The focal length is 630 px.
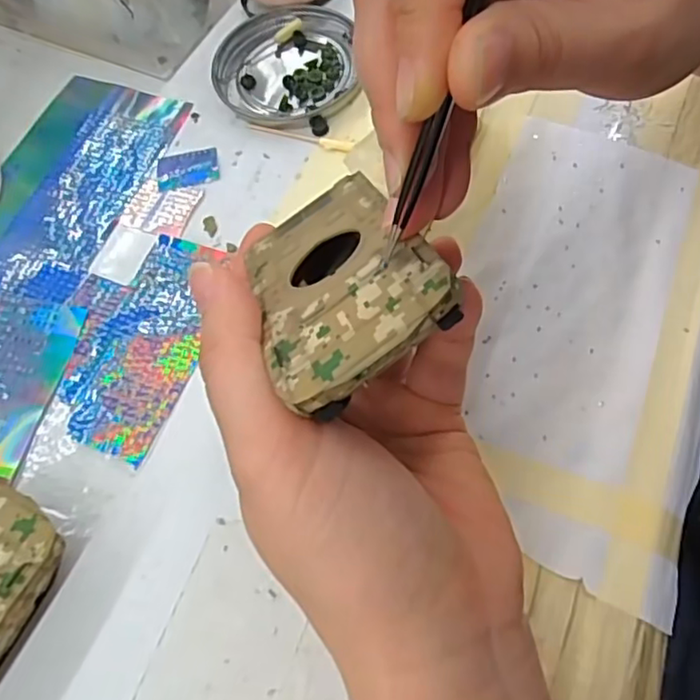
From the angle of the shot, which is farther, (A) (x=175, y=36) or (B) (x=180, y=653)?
(A) (x=175, y=36)

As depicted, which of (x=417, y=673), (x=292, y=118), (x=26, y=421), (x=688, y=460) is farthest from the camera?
(x=292, y=118)

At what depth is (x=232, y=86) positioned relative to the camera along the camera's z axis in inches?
12.89

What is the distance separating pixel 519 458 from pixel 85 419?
17.4 cm

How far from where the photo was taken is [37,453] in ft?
0.905

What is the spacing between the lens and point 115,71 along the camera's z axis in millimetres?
344

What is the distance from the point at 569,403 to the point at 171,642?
0.536 feet

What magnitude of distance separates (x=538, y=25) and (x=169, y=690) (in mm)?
235

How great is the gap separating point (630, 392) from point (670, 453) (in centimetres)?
2.6

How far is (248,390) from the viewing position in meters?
0.160

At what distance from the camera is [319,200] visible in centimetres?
21.5

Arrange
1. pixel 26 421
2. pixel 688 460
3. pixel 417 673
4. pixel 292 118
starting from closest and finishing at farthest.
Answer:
pixel 417 673
pixel 688 460
pixel 26 421
pixel 292 118

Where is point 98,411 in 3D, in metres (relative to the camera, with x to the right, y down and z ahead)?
(-0.098, 0.021, 0.280)

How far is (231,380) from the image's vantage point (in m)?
0.162

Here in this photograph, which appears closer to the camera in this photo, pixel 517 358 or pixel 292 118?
pixel 517 358

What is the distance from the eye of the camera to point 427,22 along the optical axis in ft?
0.378

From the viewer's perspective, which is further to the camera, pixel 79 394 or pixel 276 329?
pixel 79 394

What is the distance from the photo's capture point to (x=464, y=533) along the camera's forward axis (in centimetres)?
17.3

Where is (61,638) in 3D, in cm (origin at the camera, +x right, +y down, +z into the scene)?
(-9.5, 9.5, 25.3)

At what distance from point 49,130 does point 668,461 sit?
0.331m

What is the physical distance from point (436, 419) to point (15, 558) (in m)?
0.148

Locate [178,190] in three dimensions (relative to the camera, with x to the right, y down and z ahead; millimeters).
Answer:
(-80, -79, 309)

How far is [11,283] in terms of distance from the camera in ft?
0.998
